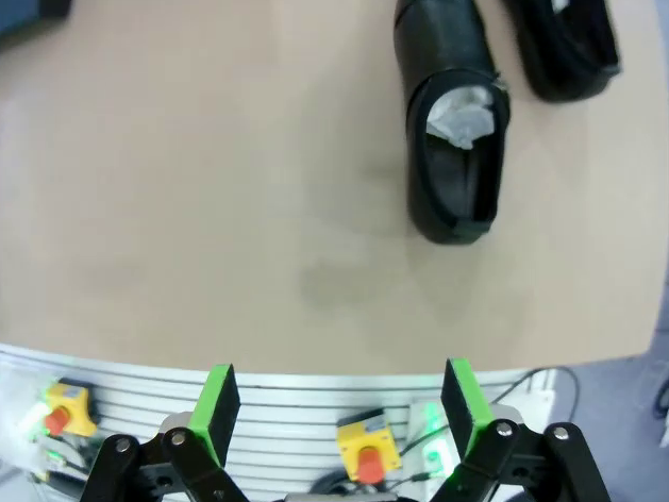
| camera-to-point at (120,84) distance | 325 mm. |
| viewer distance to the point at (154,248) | 353 mm. |
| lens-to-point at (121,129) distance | 333 mm. |
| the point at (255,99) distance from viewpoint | 331 mm. |
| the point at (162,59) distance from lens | 322 mm. |
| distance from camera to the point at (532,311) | 365 mm. |
